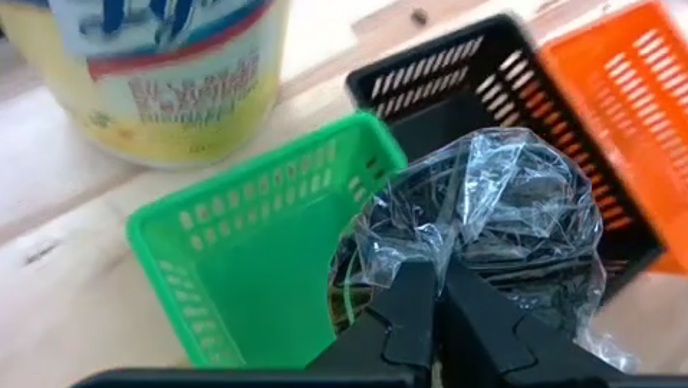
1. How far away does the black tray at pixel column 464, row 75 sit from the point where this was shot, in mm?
279
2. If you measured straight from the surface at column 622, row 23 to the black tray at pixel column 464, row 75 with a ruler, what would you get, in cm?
11.9
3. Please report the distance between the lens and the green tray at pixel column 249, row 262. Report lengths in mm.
233
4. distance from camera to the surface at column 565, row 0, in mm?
348
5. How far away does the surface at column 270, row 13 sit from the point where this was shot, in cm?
15.5
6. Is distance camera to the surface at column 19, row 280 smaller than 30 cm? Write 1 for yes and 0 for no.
1
